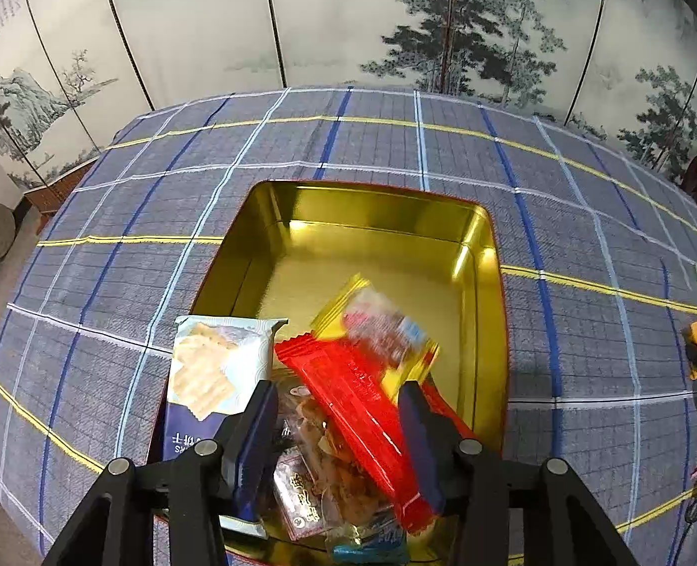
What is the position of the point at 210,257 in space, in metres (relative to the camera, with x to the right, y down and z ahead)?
(-0.119, -0.024, 0.246)

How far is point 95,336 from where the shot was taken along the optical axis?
0.206 m

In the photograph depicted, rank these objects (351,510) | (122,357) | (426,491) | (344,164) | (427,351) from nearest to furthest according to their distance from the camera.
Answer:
1. (426,491)
2. (351,510)
3. (427,351)
4. (122,357)
5. (344,164)

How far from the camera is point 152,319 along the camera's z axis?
0.701 ft

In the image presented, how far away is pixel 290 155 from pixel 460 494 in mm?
338

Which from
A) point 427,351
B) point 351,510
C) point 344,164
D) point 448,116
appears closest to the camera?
point 351,510

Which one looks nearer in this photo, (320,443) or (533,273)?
(320,443)

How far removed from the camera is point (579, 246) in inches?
9.68

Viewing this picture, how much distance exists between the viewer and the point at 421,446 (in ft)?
0.257

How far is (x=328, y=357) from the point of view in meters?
0.143

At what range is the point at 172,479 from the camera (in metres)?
0.054

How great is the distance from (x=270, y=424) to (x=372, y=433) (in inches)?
1.97

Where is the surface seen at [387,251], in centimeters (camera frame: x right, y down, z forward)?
(3.1, -2.5, 24.0)

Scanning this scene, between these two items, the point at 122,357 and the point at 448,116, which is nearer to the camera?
the point at 122,357

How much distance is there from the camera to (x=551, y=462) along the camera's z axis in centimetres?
5.9

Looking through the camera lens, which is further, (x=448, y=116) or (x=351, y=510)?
(x=448, y=116)

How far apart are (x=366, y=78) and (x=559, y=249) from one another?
2.690 feet

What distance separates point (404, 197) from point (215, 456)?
0.652 feet

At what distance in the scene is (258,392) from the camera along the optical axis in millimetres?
94

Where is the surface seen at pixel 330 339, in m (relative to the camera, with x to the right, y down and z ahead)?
(-0.009, 0.028, 0.150)

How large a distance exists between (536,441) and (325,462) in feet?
0.471

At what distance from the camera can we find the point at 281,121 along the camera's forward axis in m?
0.369

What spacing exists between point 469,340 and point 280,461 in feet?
0.475
